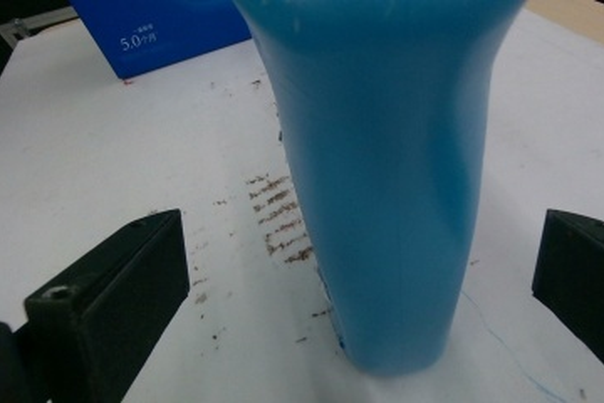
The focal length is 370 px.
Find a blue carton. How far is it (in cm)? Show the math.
Position in the image: (151, 34)
Opposite edges: (94, 39), (245, 39)
Apparent size = 245 − 94 = 151 px
Real size ≈ 13.2 cm
Depth = focal length × real size / apparent size = 370 × 13.2 / 151 = 32.3 cm
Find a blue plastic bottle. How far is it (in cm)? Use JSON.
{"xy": [353, 151], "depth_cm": 7.2}
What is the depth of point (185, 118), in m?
0.290
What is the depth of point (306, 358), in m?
0.157
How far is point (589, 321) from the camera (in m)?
0.077
